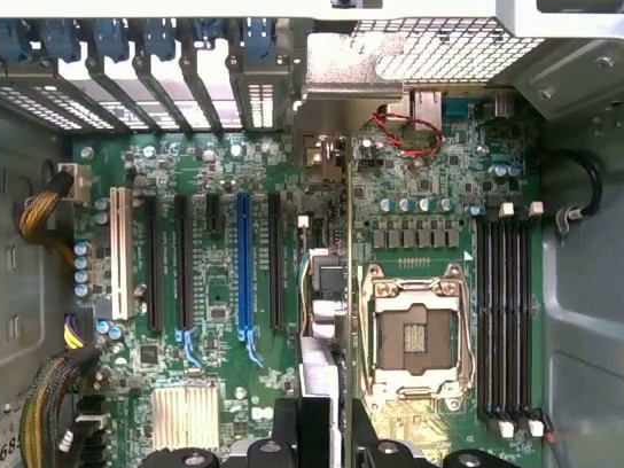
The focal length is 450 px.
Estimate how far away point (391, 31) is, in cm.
18.1
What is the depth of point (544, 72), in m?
0.233
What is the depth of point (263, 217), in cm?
30.7
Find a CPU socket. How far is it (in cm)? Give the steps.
Position in the image: (415, 321)
Opposite edges: (416, 279), (416, 396)
Apparent span = 396 - 279 = 117 px
Real span ≈ 8.0 cm
Depth = focal length × real span / apparent span = 450 × 8.0 / 117 = 30.8 cm
